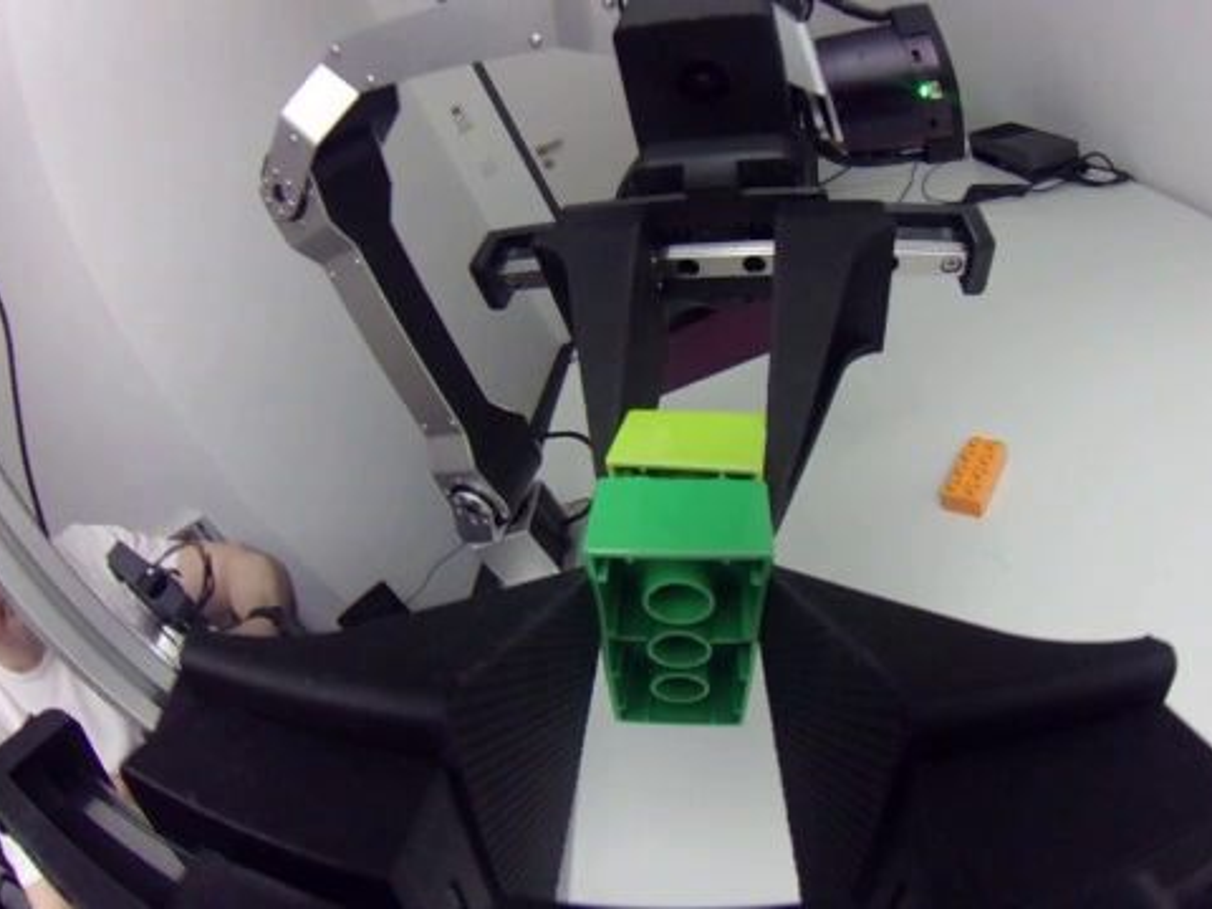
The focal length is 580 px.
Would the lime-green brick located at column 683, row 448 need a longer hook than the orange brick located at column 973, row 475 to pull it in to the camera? No
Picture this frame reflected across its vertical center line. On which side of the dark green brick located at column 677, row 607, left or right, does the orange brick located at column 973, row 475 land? Left
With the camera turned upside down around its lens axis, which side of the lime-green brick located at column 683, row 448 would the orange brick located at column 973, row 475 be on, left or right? Left
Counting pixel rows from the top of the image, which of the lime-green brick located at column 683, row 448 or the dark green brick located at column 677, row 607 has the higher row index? The dark green brick
